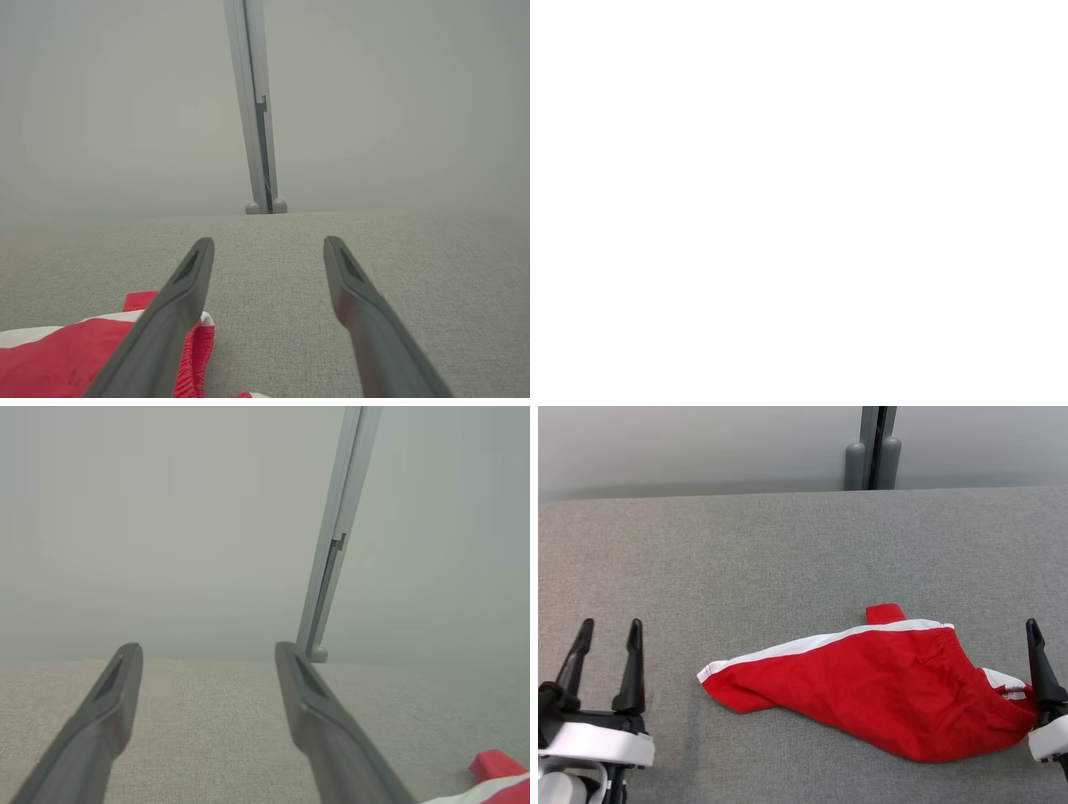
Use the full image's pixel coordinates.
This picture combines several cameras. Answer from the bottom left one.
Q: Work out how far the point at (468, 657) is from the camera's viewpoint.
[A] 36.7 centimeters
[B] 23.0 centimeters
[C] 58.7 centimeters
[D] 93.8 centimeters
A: [D]
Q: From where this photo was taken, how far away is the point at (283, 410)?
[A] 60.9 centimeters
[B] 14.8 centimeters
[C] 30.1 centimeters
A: [A]
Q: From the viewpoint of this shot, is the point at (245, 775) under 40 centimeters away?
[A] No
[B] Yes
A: [B]
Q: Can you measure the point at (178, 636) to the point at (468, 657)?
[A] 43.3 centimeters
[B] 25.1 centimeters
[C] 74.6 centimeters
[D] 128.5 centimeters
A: [C]
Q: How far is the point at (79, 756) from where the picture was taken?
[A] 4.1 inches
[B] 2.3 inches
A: [B]
